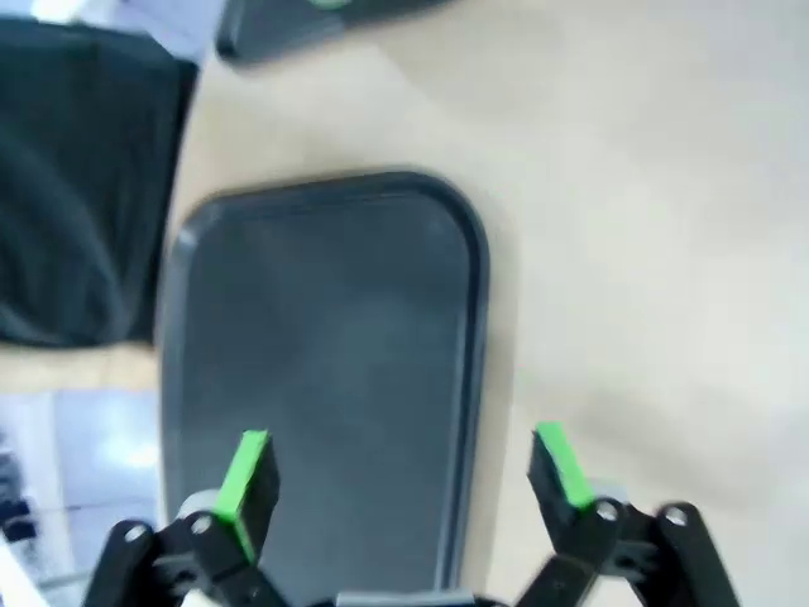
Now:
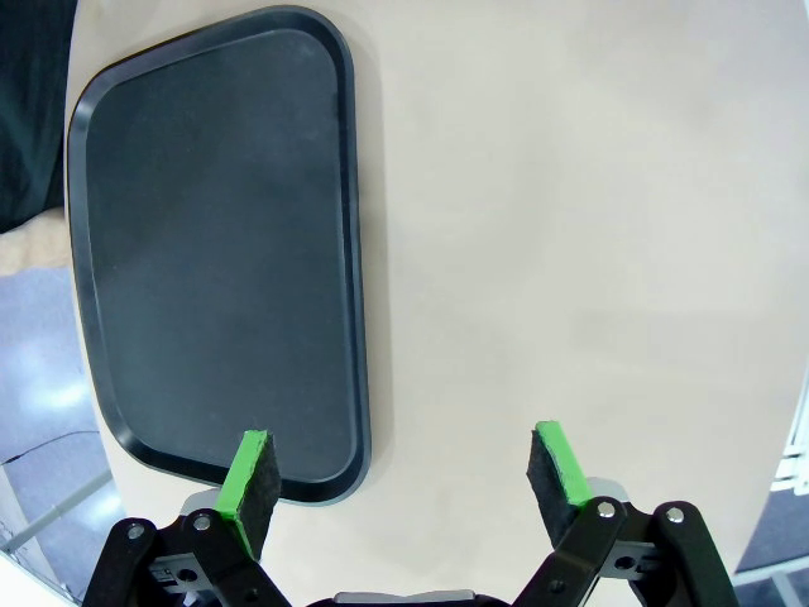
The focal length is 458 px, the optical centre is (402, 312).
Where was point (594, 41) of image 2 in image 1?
[758, 241]
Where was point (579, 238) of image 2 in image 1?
[714, 476]
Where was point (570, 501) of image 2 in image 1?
on the gripper
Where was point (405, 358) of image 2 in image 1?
[503, 578]
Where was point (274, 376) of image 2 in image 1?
[359, 565]
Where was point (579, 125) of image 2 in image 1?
[733, 347]
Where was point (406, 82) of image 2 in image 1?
[547, 279]
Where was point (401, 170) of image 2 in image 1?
[531, 382]
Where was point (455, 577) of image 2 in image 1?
out of view
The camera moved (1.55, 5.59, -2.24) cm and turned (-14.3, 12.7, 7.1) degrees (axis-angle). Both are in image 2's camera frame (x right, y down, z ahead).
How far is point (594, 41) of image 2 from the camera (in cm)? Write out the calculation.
Same point in image 1: (758, 241)
Lens distortion: too large to triangulate
Depth by eye ≈ 21.4 cm
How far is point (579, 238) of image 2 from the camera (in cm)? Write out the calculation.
Same point in image 1: (714, 476)
Lens distortion: too large to triangulate
Depth by eye ≈ 24.5 cm
